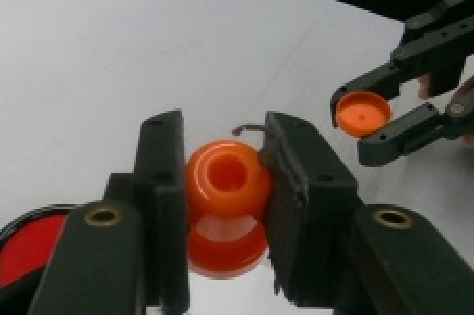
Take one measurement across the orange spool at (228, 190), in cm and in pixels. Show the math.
Real span ~ 3.1 cm
Endpoints: (228, 140), (228, 276)
Span in the image = 276 - 140 = 136 px
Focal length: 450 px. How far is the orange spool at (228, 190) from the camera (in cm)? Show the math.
Distance = focal length * real span / span in the image = 450 * 3.1 / 136 = 10.3 cm
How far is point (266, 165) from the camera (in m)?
0.099
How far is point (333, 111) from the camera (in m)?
0.241
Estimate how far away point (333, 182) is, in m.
0.078
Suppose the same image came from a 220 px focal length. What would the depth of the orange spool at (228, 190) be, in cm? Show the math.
Distance = focal length * real span / span in the image = 220 * 3.1 / 136 = 5.0 cm
